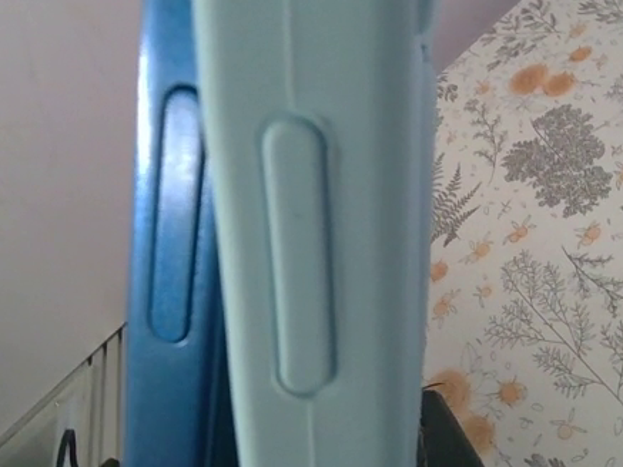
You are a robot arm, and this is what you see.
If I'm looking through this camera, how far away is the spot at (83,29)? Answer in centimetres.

64.0

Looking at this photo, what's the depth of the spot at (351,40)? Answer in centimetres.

4.4

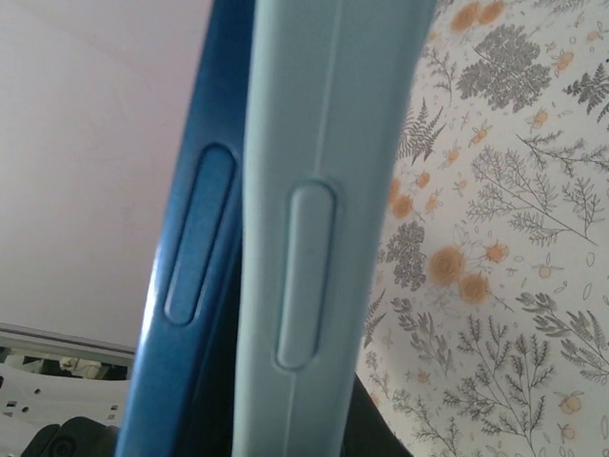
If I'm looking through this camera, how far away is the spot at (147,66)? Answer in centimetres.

60.1

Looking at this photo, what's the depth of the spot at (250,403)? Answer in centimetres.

5.3

